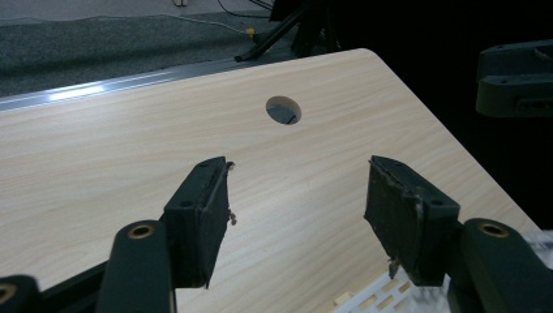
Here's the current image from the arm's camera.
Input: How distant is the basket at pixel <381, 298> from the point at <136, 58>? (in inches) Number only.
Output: 51.3
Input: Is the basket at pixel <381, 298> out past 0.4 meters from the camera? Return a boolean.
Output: False
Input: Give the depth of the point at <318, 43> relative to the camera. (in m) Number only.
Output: 1.426
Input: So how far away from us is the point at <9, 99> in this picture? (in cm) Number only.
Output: 93.7
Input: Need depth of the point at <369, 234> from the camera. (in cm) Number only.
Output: 31.2
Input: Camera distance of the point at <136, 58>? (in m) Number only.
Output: 1.210
